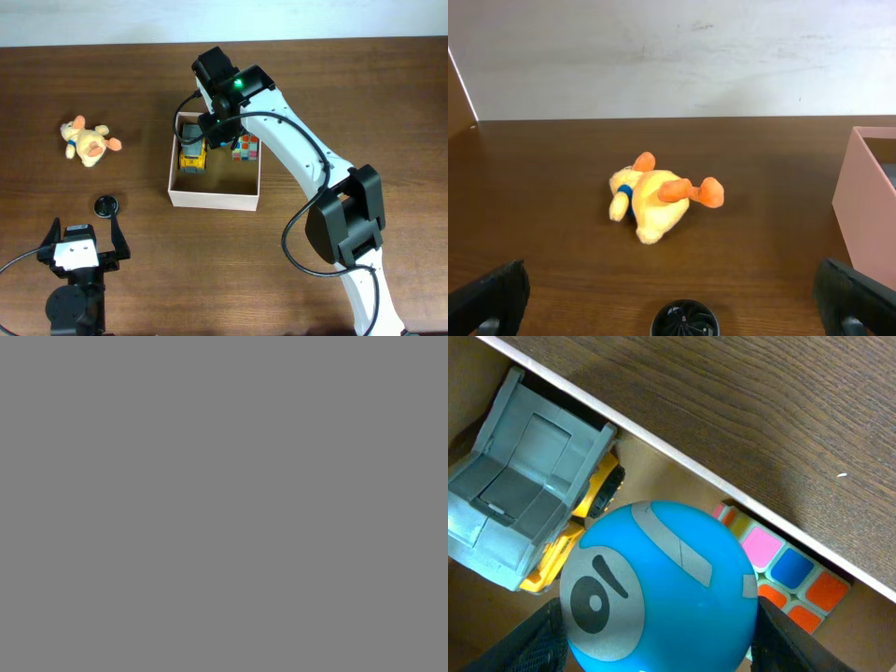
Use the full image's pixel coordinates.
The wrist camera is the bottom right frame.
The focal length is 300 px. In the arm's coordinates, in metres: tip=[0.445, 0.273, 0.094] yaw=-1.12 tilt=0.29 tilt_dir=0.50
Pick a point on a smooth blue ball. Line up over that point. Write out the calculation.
Smooth blue ball: at (662, 568)
Spot straight below the gripper: (649, 613)
Offset right in the image ≈ 0.003 m
Offset up in the image ≈ 0.022 m
Image right, in the arm's axes = (cos(yaw), sin(yaw)) = (cos(-1.12), sin(-1.12)) = (0.436, -0.900)
Image up, in the arm's axes = (-sin(yaw), cos(yaw)) = (0.900, 0.436)
Move = offset right · image right + offset up · image up = 0.003 · (0.436, -0.900) + 0.022 · (0.900, 0.436) = (0.021, 0.007) m
Goal = tip + move = (0.445, 0.273) + (0.021, 0.007) = (0.466, 0.280) m
Length of the move = √(0.021² + 0.007²) = 0.022 m
Already lined up (within 0.02 m)? 0.022 ≥ 0.02, so no
